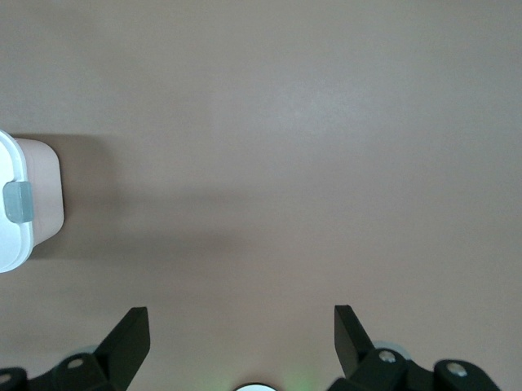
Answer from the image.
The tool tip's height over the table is 473 mm.
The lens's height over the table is 625 mm.
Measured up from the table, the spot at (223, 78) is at 0 mm.
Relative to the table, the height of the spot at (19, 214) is 151 mm.
